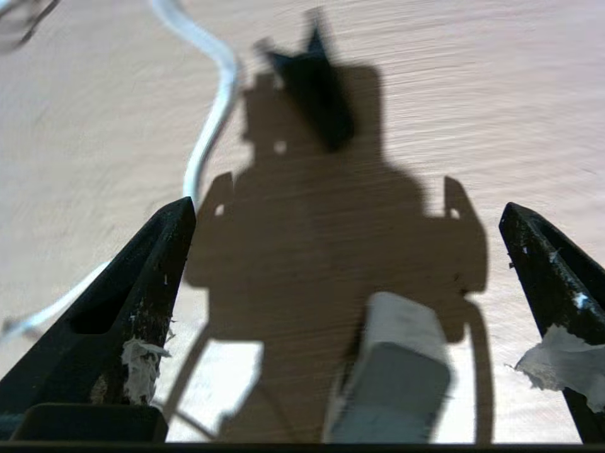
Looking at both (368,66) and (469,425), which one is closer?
(469,425)

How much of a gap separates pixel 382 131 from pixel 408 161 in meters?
0.020

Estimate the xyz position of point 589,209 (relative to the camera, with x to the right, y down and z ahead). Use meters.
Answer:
(0.137, -0.008, 0.190)

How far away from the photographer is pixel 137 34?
0.740ft

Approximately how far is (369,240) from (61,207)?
0.508ft

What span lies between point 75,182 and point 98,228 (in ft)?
0.091

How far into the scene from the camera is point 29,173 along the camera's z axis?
0.701 ft

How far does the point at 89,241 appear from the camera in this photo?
0.205 metres

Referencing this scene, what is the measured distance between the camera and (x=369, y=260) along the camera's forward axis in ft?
0.636

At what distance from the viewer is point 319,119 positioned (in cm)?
20.1

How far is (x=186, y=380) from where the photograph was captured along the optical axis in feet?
0.620

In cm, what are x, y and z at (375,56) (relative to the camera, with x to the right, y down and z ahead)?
(3.8, -8.9, 21.3)

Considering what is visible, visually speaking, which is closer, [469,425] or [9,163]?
[469,425]

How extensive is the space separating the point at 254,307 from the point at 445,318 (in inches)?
3.49

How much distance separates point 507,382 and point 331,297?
0.087 metres

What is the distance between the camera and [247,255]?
0.653 feet

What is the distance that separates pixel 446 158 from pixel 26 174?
213mm

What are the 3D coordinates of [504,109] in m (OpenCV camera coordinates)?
(0.102, -0.059, 0.203)

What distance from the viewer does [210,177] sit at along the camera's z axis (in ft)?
0.680

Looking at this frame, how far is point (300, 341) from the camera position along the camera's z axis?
0.622 feet

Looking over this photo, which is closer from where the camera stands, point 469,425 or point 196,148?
point 469,425
